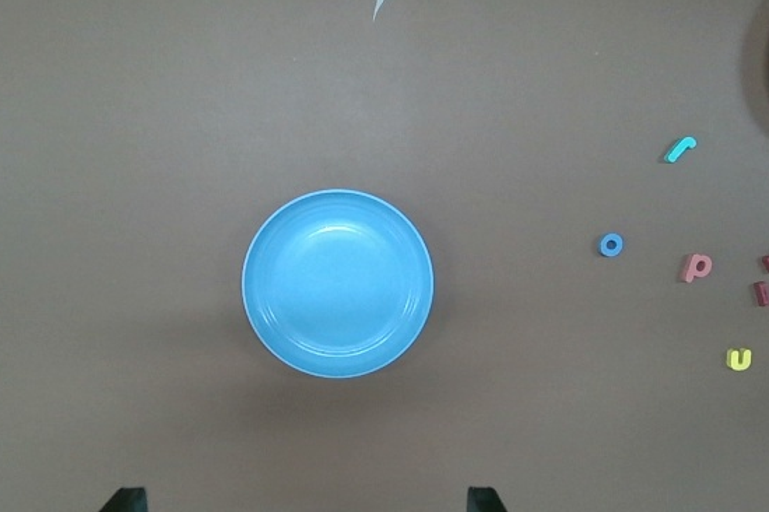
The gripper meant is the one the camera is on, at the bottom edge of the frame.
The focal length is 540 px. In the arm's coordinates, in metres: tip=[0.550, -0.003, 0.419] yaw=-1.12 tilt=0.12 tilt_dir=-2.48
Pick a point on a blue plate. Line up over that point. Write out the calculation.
Blue plate: at (339, 283)
Going straight down, the gripper lands at: (323, 272)
Offset right in the picture ≈ 0.017 m
Offset up in the picture ≈ -0.011 m
Picture right, in the arm's axes = (cos(yaw), sin(yaw)) = (cos(-1.12), sin(-1.12)) = (0.436, -0.900)
Picture up, in the arm's axes = (-sin(yaw), cos(yaw)) = (0.900, 0.436)
Move = offset right × picture right + offset up × picture up = 0.017 × (0.436, -0.900) + (-0.011) × (0.900, 0.436) = (-0.002, -0.020) m
New position = tip + move = (0.550, -0.003) + (-0.002, -0.020) = (0.548, -0.023) m
Length of the move = √((-0.002)² + (-0.020)²) = 0.02010 m
Lined up before moving (within 0.02 m)? 0.02010 ≥ 0.02, so no
